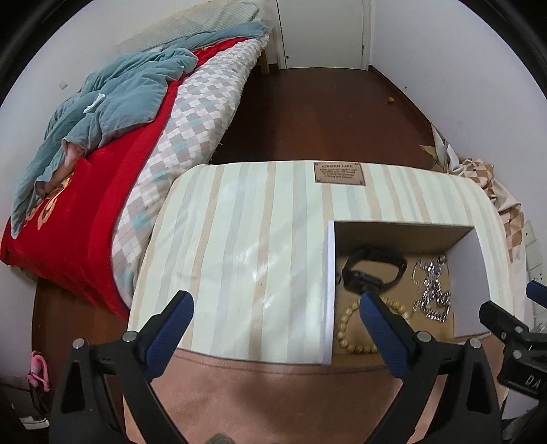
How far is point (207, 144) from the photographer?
407mm

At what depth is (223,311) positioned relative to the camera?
219mm

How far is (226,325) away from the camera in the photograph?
21.1 cm

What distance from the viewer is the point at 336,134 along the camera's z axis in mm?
1025

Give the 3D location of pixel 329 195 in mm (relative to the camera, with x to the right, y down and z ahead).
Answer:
(73, -50, 277)

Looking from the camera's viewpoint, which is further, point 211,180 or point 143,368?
point 211,180

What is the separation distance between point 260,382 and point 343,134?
1.161 meters

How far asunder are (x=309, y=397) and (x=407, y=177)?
332 millimetres

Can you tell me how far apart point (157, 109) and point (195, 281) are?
438 mm

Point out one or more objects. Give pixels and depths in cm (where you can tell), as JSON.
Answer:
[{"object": "striped padded stool", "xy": [246, 246], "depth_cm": 25.5}, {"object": "beige bead bracelet", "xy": [356, 328]}, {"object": "teal blanket", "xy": [113, 99]}, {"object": "black band", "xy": [373, 270]}, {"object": "red cover", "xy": [85, 205]}]

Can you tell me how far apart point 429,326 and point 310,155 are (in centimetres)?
91.5

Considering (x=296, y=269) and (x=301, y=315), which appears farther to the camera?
(x=296, y=269)

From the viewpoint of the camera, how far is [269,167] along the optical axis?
0.313m

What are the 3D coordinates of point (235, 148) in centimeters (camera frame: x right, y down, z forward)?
(-21.5, -44.7, 104.5)

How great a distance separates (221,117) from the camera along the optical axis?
0.452 metres

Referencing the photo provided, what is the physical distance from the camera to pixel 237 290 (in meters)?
0.230

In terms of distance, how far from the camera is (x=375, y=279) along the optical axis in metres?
0.185

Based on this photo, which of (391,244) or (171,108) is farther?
(171,108)
